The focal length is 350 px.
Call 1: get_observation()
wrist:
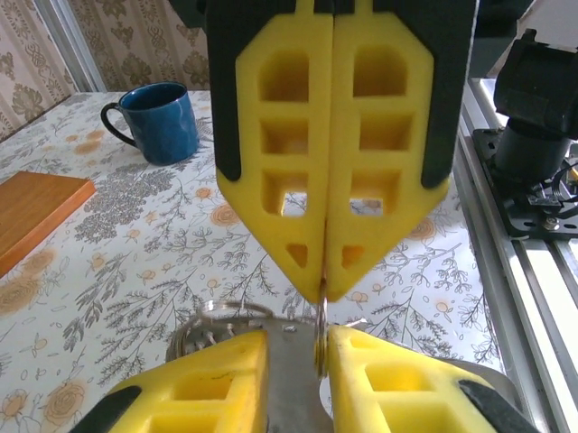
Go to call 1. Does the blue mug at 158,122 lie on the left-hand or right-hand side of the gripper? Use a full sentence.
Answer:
To center on the blue mug at 158,122, the arm must translate left.
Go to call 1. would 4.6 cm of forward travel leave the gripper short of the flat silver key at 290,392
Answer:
yes
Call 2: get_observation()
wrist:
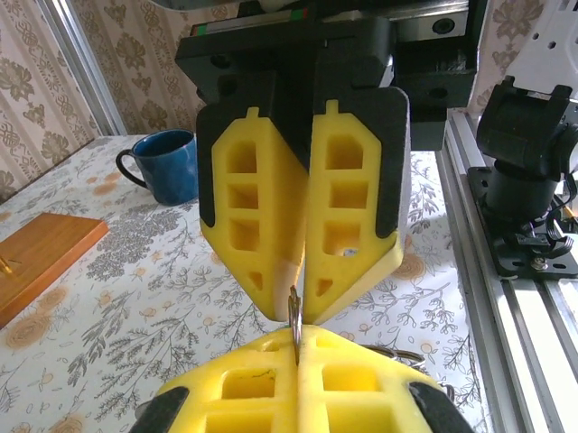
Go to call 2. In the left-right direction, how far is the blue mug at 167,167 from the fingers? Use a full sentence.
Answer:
Seen from the wrist camera, the blue mug at 167,167 is offset from the fingertips by 17.1 cm to the left.
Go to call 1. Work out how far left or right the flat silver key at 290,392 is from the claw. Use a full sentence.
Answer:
The off-center distance of the flat silver key at 290,392 from the gripper centerline is 0.3 cm to the left.
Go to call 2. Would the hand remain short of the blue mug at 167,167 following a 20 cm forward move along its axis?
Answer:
yes
